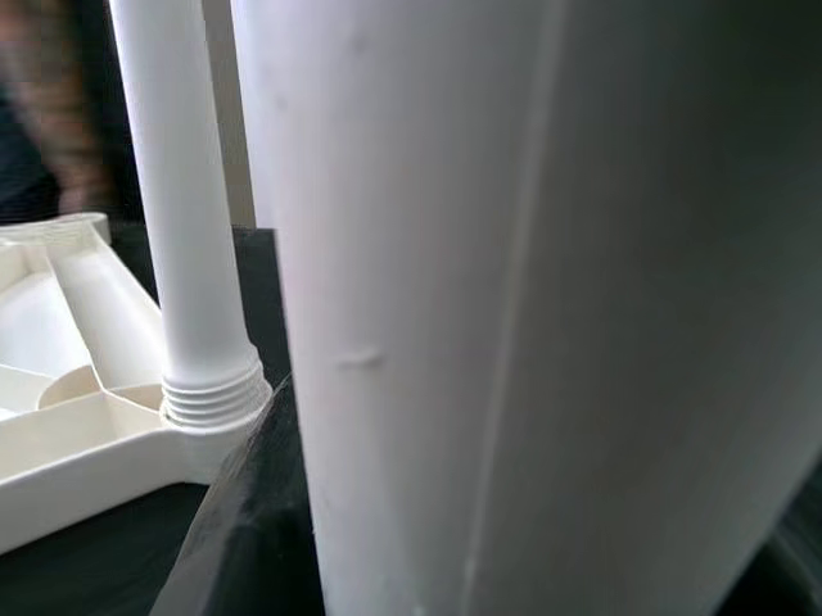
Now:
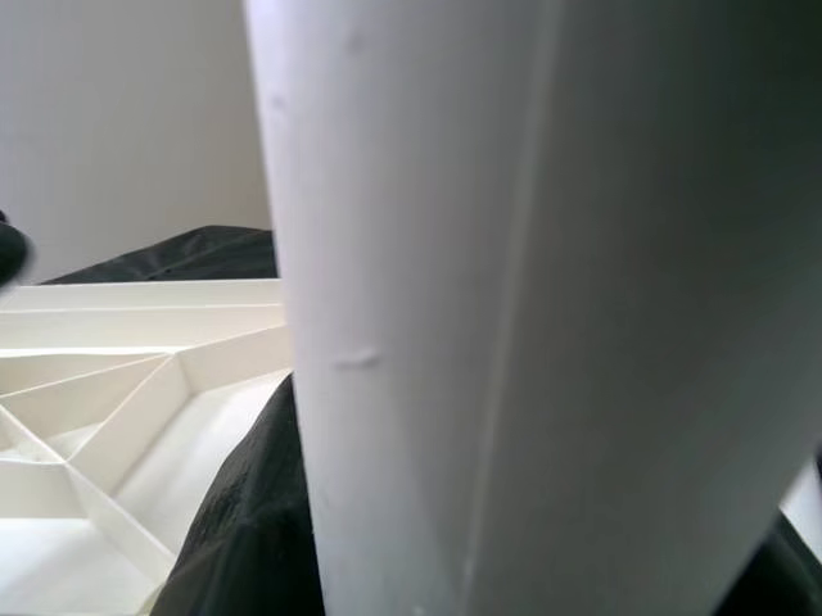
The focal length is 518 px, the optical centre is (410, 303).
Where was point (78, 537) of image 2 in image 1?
out of view
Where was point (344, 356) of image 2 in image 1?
moved
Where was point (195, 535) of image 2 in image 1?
on the gripper
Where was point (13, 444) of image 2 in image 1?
out of view
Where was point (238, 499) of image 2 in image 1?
on the gripper
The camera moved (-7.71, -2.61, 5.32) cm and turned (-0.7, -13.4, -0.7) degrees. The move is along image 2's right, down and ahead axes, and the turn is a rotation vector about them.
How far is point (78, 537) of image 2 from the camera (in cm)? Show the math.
Match in image 1: out of view, so can't triangulate
Depth ≈ 26.2 cm
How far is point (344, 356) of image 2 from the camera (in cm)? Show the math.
Match in image 1: it moved, so can't triangulate
Depth ≈ 5.6 cm
